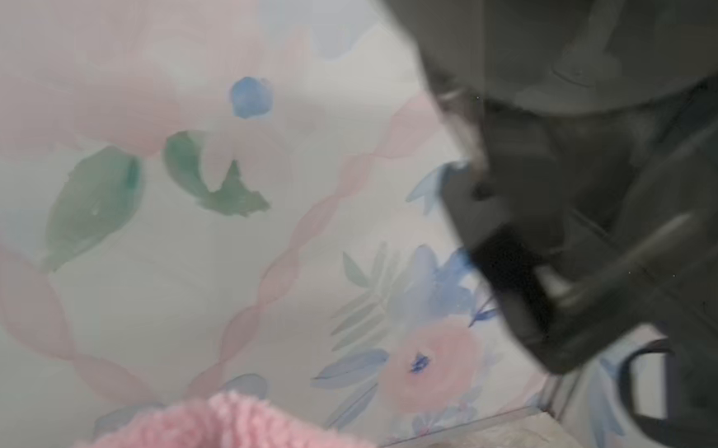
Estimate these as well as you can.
Input: what is distance of the surface at column 418, row 319 to the camera
Output: 22.9 in
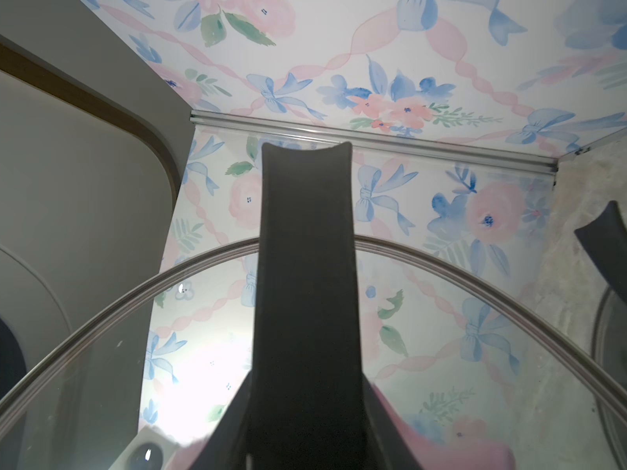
Input: what is distance of the surface at column 395, row 446 to the camera
Output: 2.5 in
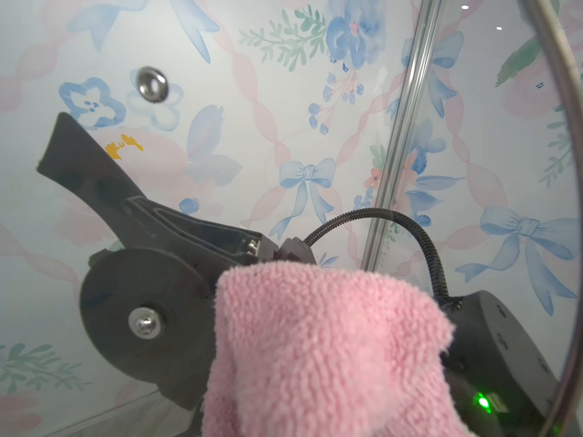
Input: what is distance of the surface at column 220, row 174 to the camera
Output: 17.1 in
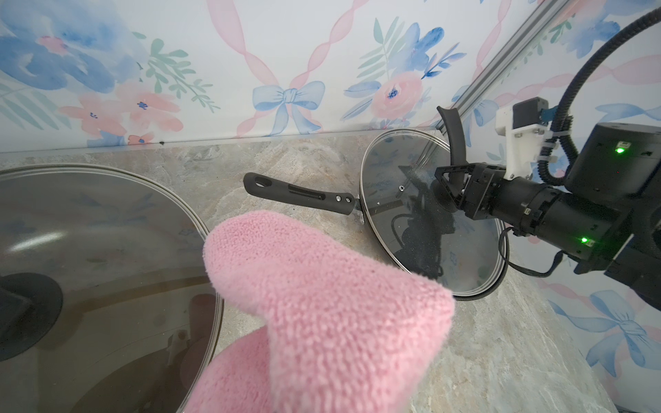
Input: what is distance of the surface at column 542, row 307 to the camera
Output: 20.0 in
